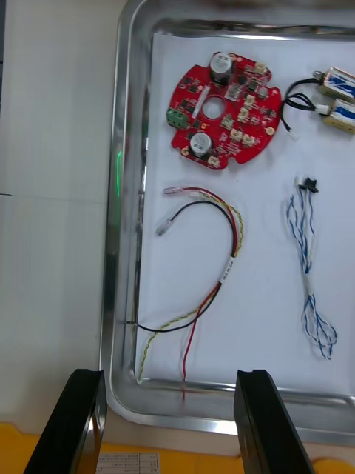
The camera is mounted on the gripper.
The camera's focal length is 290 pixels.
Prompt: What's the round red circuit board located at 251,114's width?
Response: 3.5 in

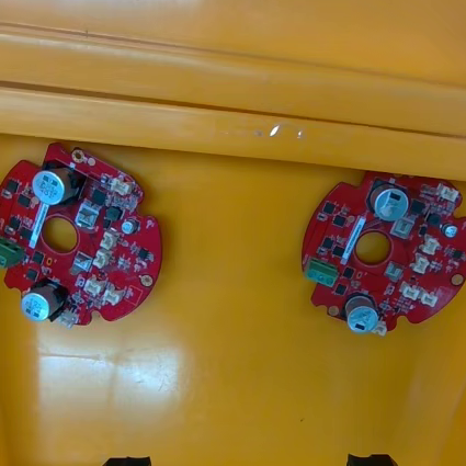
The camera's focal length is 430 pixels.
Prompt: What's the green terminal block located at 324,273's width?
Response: 0.6 in

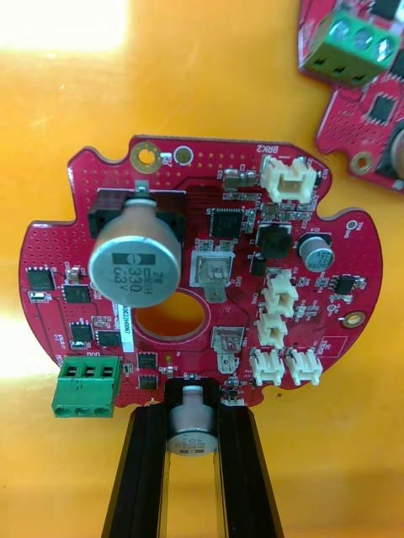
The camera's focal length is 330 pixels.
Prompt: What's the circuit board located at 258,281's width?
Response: 4.2 in

